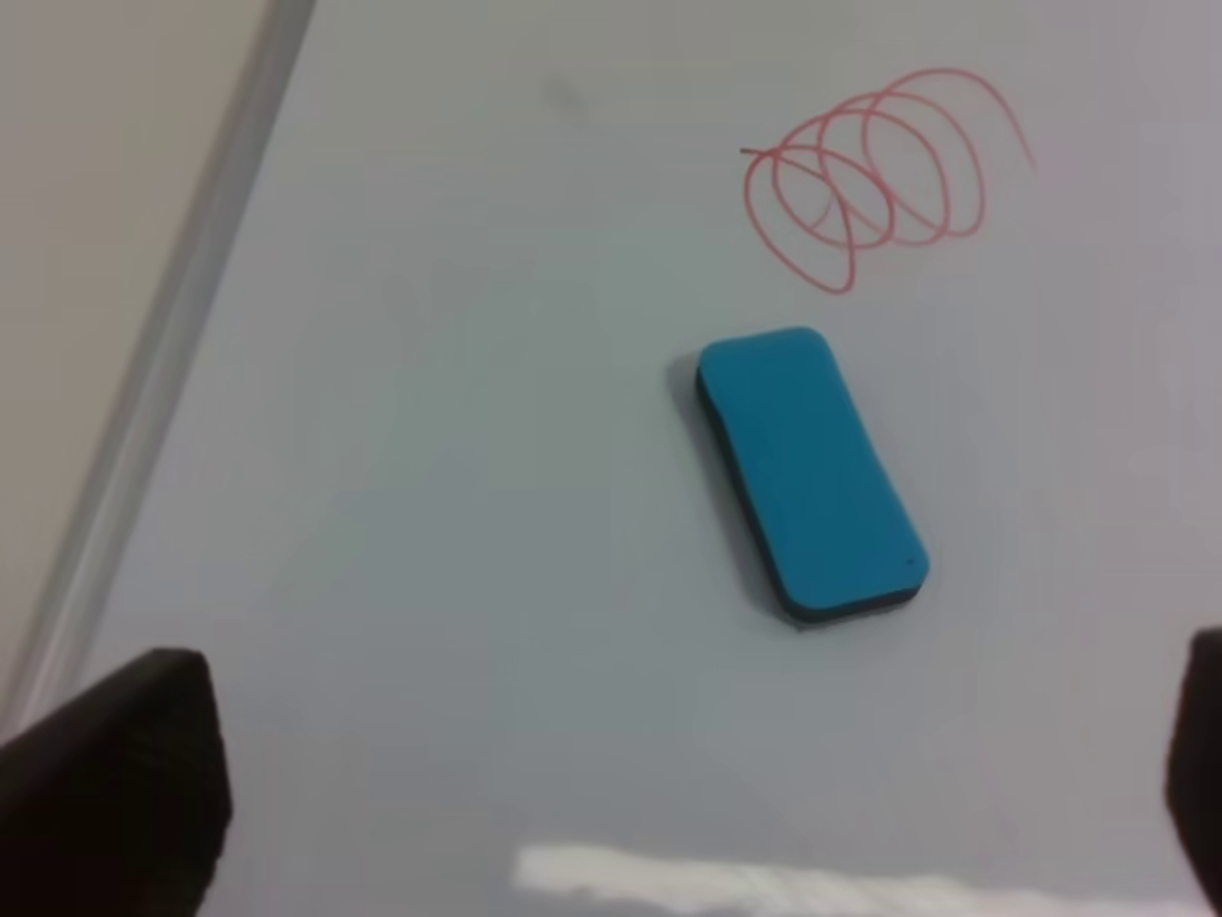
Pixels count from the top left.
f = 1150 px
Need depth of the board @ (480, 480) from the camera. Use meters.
0.385

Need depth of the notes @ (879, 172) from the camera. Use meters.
0.470

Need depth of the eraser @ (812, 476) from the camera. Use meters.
0.376

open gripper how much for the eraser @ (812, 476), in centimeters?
4.9

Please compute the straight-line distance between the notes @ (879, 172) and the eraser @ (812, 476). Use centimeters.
16.0

